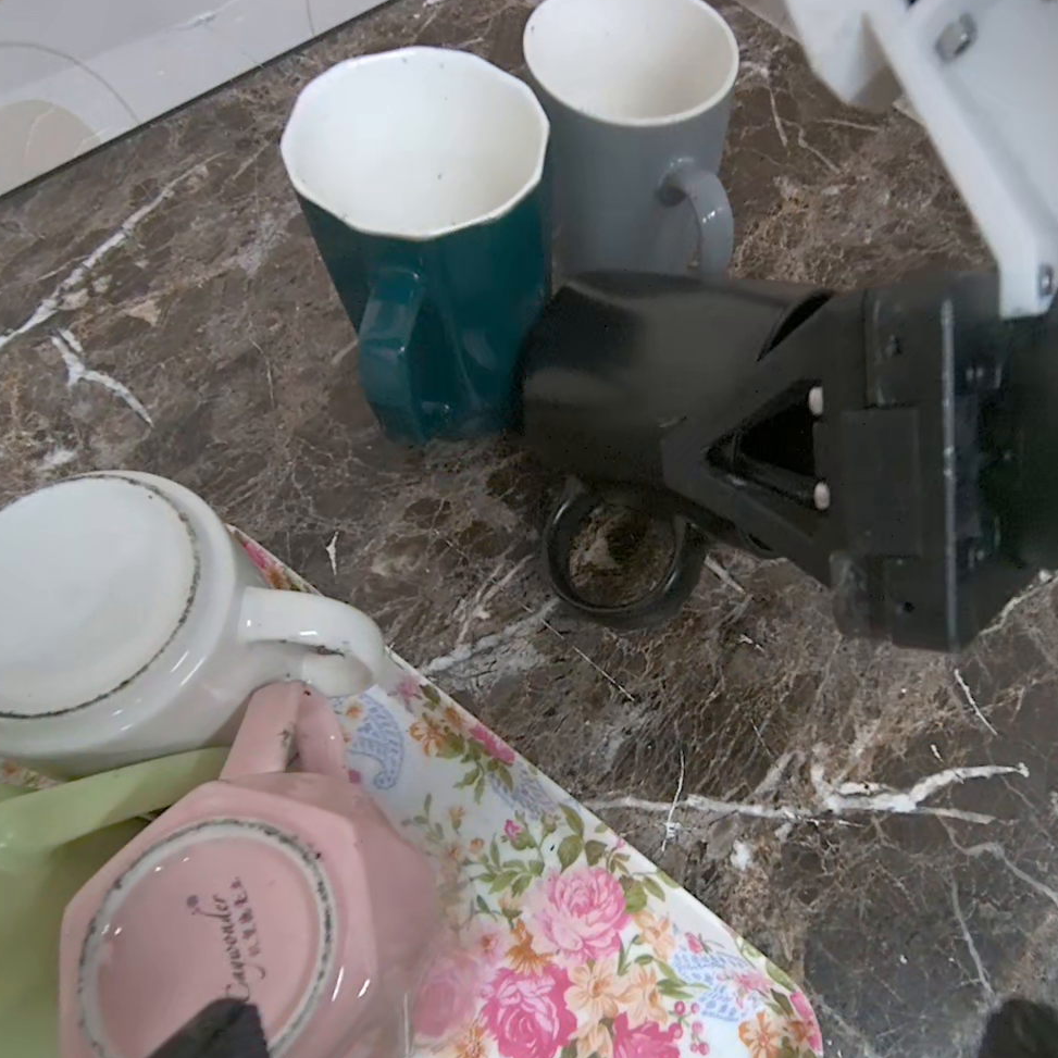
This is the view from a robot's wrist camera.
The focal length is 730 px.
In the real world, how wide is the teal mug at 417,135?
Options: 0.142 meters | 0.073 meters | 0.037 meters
0.073 meters
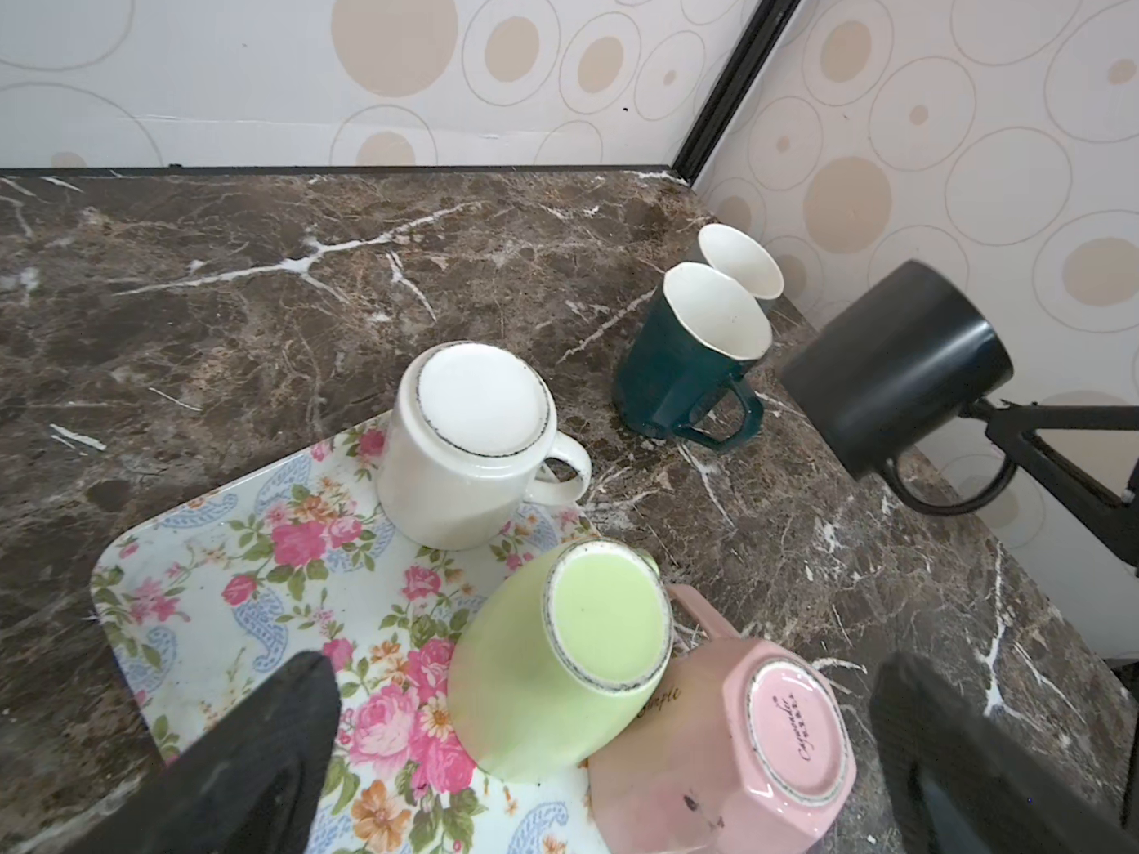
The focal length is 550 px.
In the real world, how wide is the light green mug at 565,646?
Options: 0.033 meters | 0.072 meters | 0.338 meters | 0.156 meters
0.072 meters
